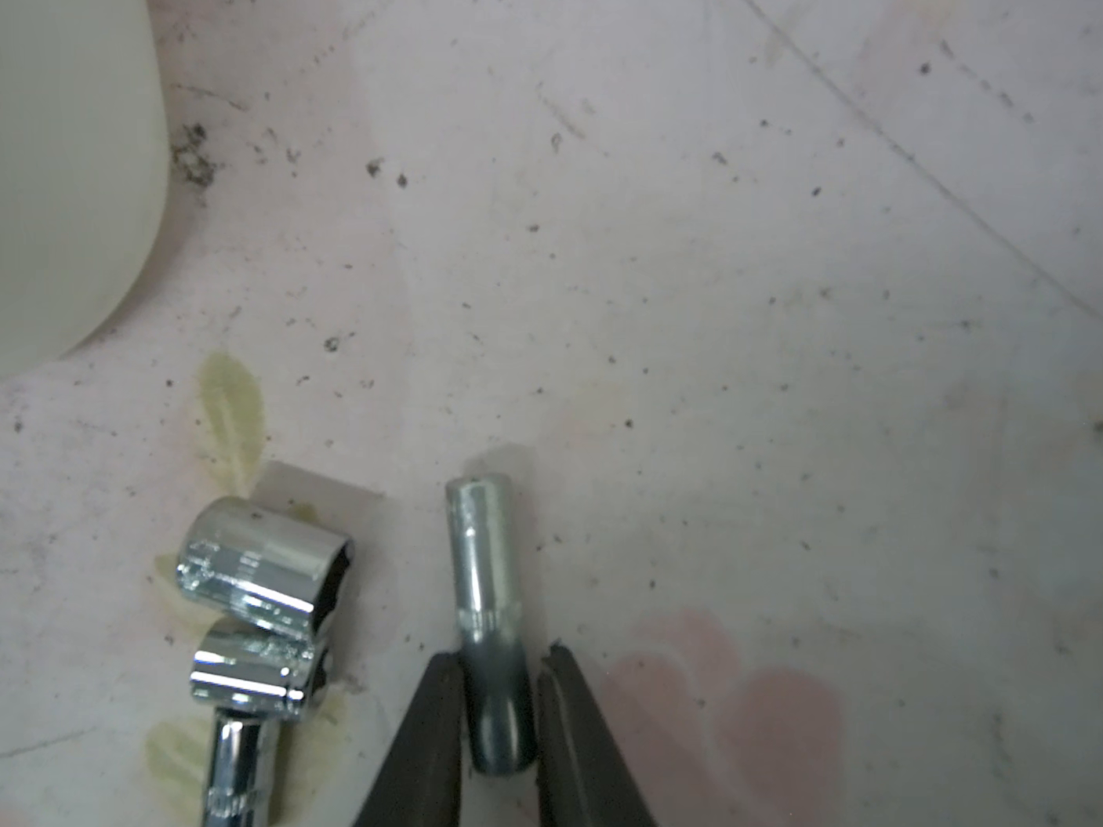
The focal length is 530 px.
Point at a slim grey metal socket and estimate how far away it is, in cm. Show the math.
Location: (485, 562)
Edges: (457, 629), (521, 621)
Apparent size = √((521 - 457)² + (629 - 621)²) = 64 px
Physical size ≈ 1.1 cm
Depth = focal length · physical size / apparent size = 530 · 1.1 / 64 = 9.1 cm
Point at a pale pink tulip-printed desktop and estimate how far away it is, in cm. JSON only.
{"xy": [805, 244], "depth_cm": 10.0}
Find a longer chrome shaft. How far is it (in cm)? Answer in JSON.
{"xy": [236, 789], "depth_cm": 9.2}
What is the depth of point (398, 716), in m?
0.10
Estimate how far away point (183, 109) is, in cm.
11.1
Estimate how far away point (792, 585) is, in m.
0.10
